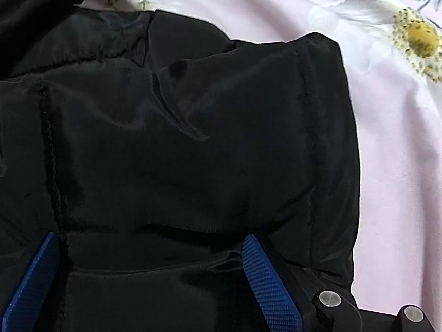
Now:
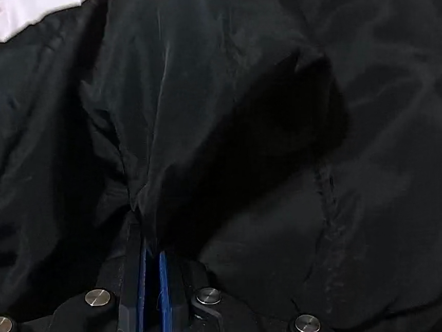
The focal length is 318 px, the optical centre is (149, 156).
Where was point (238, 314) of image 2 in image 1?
on the gripper
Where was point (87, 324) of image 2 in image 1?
on the gripper
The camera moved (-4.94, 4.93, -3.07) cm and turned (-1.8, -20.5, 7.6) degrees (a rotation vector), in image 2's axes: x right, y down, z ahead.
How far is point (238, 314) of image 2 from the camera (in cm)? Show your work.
In image 1: it moves with the camera, so can't triangulate
Estimated depth ≈ 6.6 cm
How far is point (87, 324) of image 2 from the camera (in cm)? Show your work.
In image 1: it moves with the camera, so can't triangulate
Estimated depth ≈ 6.4 cm
